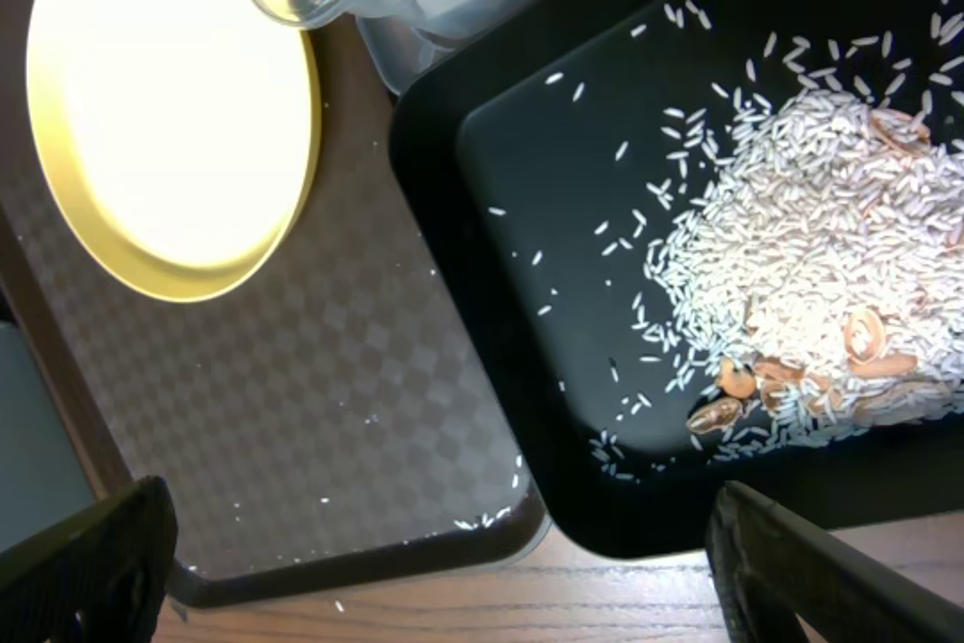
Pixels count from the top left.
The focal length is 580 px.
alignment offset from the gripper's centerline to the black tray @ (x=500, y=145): 2.6 cm to the right; 3.8 cm up
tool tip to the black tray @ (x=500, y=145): 17.4 cm
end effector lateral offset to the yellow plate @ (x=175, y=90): 13.2 cm to the left
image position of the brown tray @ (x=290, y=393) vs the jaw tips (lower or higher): higher
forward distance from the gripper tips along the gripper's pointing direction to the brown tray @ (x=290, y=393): 19.1 cm
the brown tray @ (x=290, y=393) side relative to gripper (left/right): left
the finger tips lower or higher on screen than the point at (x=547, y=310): lower
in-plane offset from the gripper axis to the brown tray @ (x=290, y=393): 7.8 cm to the left; 9.3 cm down
